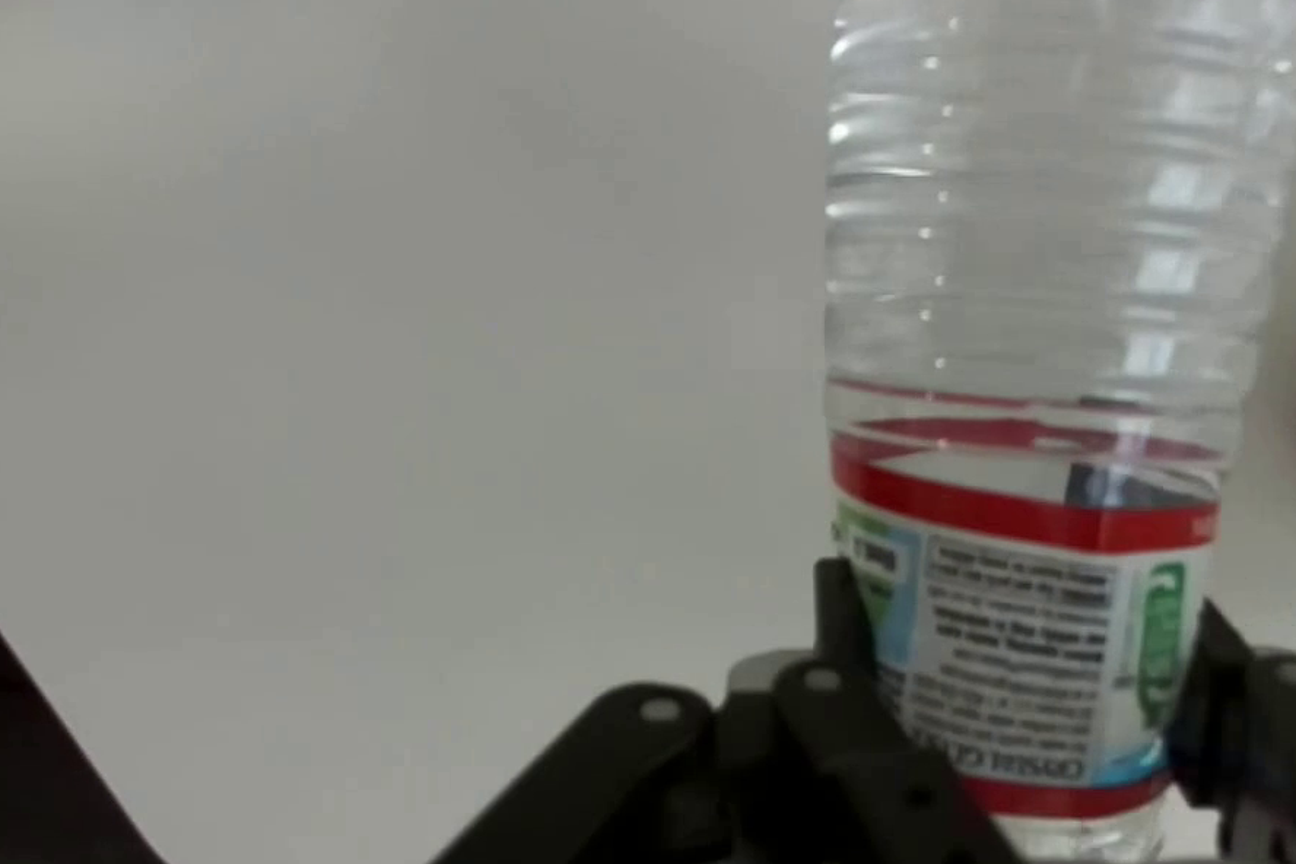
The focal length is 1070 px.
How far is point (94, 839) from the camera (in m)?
1.11
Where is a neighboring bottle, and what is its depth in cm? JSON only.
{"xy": [1070, 116], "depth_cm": 12.3}
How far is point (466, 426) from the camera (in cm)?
31.6
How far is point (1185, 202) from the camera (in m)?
0.13
